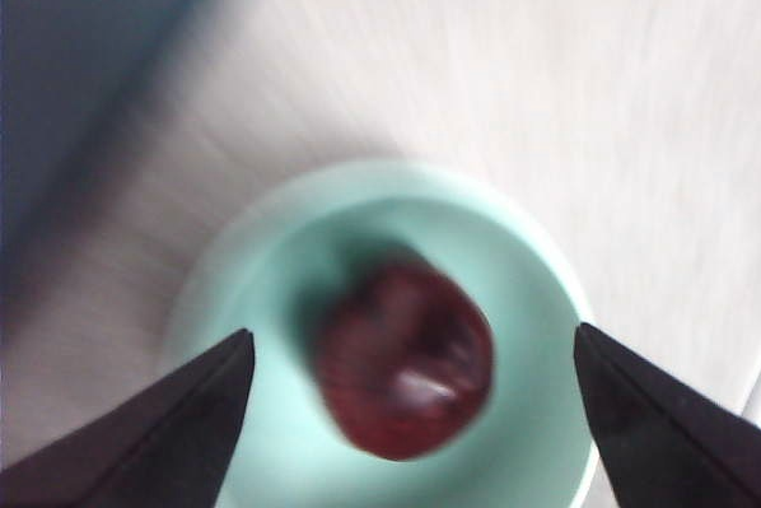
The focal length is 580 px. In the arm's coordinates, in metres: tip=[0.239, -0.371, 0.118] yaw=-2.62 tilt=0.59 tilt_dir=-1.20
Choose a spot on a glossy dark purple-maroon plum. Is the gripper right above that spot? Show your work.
Glossy dark purple-maroon plum: pixel (405, 341)
Going straight down, the gripper lands at: (404, 340)
Error right in the picture ≈ 0.000 m
Error up in the picture ≈ 0.000 m
Picture right, in the arm's axes = (cos(yaw), sin(yaw)) = (cos(-2.62), sin(-2.62)) = (-0.867, -0.498)
Picture up, in the arm's axes = (-sin(yaw), cos(yaw)) = (0.498, -0.867)
Move = error right × picture right + error up × picture up = 0.000 × (-0.867, -0.498) + 0.000 × (0.498, -0.867) = (0.000, 0.000) m
New position = tip + move = (0.239, -0.371) + (0.000, 0.000) = (0.239, -0.371) m
Length of the move = √(0.000² + 0.000²) = 0.000 m
Lined up (within 0.02 m)? 0.000 < 0.02, so yes
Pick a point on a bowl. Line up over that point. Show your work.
Bowl: pixel (538, 444)
Going straight down, the gripper lands at: (404, 340)
Error right in the picture ≈ 0.046 m
Error up in the picture ≈ -0.034 m
Picture right, in the arm's axes = (cos(yaw), sin(yaw)) = (cos(-2.62), sin(-2.62)) = (-0.867, -0.498)
Picture up, in the arm's axes = (-sin(yaw), cos(yaw)) = (0.498, -0.867)
Move = error right × picture right + error up × picture up = 0.046 × (-0.867, -0.498) + (-0.034) × (0.498, -0.867) = (-0.057, 0.007) m
New position = tip + move = (0.239, -0.371) + (-0.057, 0.007) = (0.182, -0.364) m
Length of the move = √((-0.057)² + 0.007²) = 0.057 m
Lined up before moving (within 0.02 m)? 0.057 ≥ 0.02, so no
